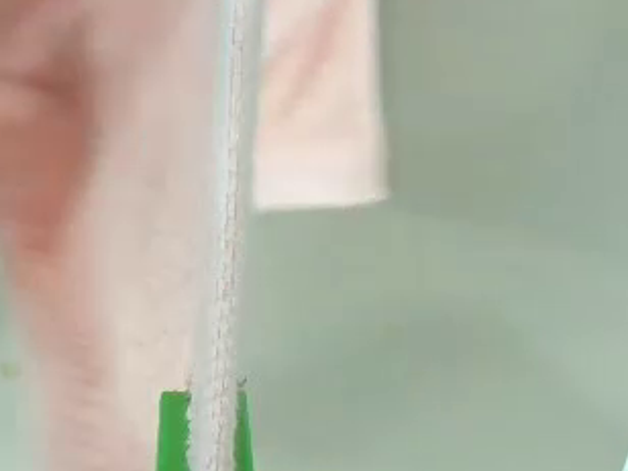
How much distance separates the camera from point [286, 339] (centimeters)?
52.3
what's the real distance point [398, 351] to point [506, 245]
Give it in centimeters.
10.6
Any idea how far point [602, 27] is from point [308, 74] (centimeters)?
19.7
